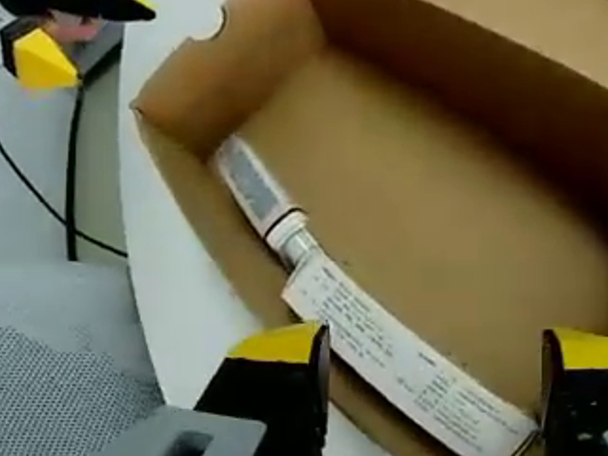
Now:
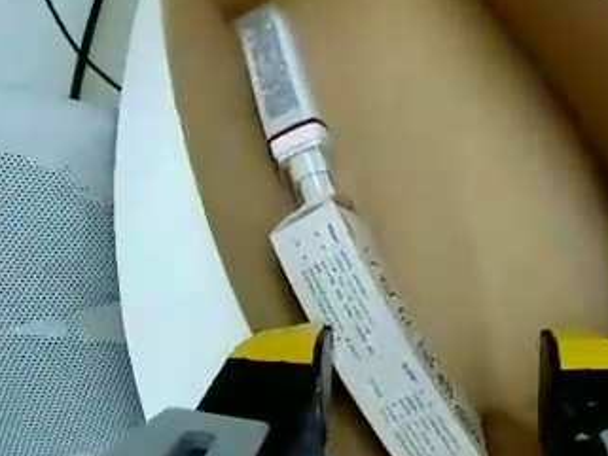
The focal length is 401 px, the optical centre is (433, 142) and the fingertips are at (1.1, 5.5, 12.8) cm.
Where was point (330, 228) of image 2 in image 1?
[325, 270]
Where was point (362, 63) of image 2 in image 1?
[321, 158]
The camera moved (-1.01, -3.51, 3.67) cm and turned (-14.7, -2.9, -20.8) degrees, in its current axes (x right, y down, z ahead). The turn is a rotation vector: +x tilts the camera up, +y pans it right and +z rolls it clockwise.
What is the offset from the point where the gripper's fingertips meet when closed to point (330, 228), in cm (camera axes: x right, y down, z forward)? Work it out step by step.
In image 1: (325, 270)
Lens distortion: small
Without the rotation = (325, 270) rotated by (14.7, 2.9, 20.8) degrees = (331, 124)
Shift in y = 124 - 228 = -104 px
Pixels from centre = 124 - 142 = -18 px
Depth = (focal length * move down - pixels from centre * move ahead) / shift = (401 * (-3.51) - (-18) * 3.67) / (-104) = (-1407.51 - (-66.06)) / (-104) = -1341.45 / (-104) = 12.9 cm
Right of the camera ≈ -3.5 cm
Down from the camera ≈ 2.9 cm
From the fingertips = (right, down, depth) - fingertips = (-3.5, 2.9, 12.9) - (1.1, 5.5, 12.8) = (-4.6, -2.6, 0.1) cm
Between the fingers? no
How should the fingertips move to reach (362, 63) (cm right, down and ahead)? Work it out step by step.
In image 1: (321, 158)
Lens distortion: small
Without the rotation = (321, 158) rotated by (14.7, 2.9, 20.8) degrees = (359, 18)
Shift in y = 18 - 63 = -45 px
Pixels from centre = 18 - 142 = -124 px
Depth = (focal length * move down - pixels from centre * move ahead) / shift = (401 * (-3.51) - (-124) * 3.67) / (-45) = (-1407.51 - (-455.08)) / (-45) = -952.43 / (-45) = 21.2 cm
Right of the camera ≈ -3.9 cm
Down from the camera ≈ -4.3 cm
From the fingertips = (right, down, depth) - fingertips = (-3.9, -4.3, 21.2) - (1.1, 5.5, 12.8) = (-5.0, -9.8, 8.4) cm
Between the fingers? no
